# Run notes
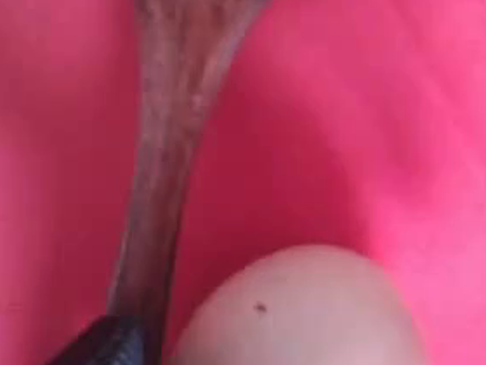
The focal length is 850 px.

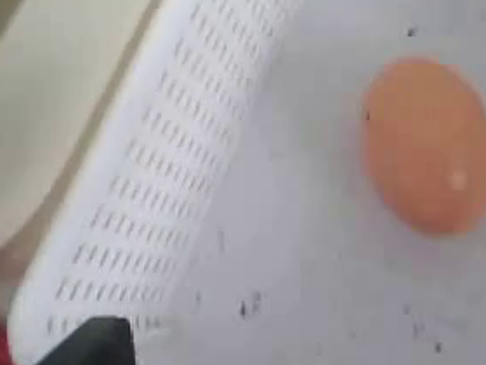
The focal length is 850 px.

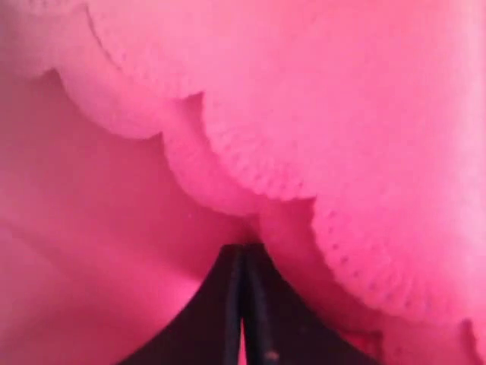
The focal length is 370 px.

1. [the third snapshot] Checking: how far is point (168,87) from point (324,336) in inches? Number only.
2.9
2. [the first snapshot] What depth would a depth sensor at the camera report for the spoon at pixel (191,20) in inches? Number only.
4.8
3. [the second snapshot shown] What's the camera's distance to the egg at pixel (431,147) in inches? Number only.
10.9
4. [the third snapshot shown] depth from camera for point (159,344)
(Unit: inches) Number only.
2.6
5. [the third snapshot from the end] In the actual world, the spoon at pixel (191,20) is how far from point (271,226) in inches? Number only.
1.4
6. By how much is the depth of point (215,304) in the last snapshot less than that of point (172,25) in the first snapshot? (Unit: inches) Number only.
1.6
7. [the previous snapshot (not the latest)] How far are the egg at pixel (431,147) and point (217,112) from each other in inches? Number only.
2.8
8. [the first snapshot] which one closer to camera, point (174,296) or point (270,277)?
point (270,277)
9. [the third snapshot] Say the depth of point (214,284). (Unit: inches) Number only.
3.5
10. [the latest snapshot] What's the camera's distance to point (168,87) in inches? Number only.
4.1
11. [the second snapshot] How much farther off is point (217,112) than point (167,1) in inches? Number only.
2.2
